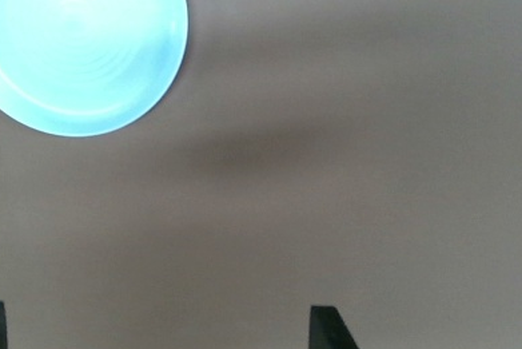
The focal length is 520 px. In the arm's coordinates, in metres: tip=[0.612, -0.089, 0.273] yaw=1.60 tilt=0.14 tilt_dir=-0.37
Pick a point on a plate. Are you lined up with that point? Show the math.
Plate: pixel (70, 7)
Going straight down, the gripper lands at: (198, 121)
Offset right in the image ≈ -0.101 m
Offset up in the image ≈ 0.095 m
Image right, in the arm's axes = (cos(yaw), sin(yaw)) = (cos(1.60), sin(1.60)) = (-0.029, 1.000)
Image up, in the arm's axes = (-sin(yaw), cos(yaw)) = (-1.000, -0.029)
Move = offset right × image right + offset up × image up = -0.101 × (-0.029, 1.000) + 0.095 × (-1.000, -0.029) = (-0.092, -0.104) m
Goal = tip + move = (0.612, -0.089) + (-0.092, -0.104) = (0.520, -0.193) m
Length of the move = √((-0.092)² + (-0.104)²) = 0.139 m
Lined up (within 0.02 m)? 0.139 ≥ 0.02, so no
